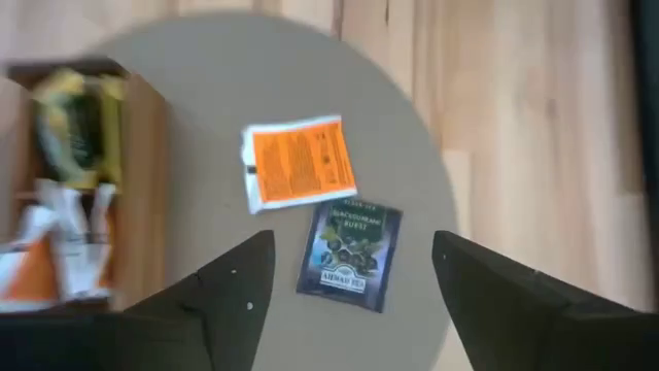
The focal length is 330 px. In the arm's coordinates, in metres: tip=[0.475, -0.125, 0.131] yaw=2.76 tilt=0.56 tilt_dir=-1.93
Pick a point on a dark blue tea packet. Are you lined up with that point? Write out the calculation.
Dark blue tea packet: at (353, 232)
Where the gripper would land: (343, 249)
Error right in the picture ≈ 0.008 m
Error up in the picture ≈ 0.013 m
Picture right, in the arm's axes = (cos(yaw), sin(yaw)) = (cos(2.76), sin(2.76)) = (-0.928, 0.372)
Picture up, in the arm's axes = (-sin(yaw), cos(yaw)) = (-0.372, -0.928)
Move = error right · picture right + error up · picture up = 0.008 · (-0.928, 0.372) + 0.013 · (-0.372, -0.928) = (-0.012, -0.009) m
Goal = tip + move = (0.475, -0.125) + (-0.012, -0.009) = (0.463, -0.134) m
Length of the move = √((-0.012)² + (-0.009)²) = 0.015 m
Lined up (within 0.02 m)? 0.015 < 0.02, so yes
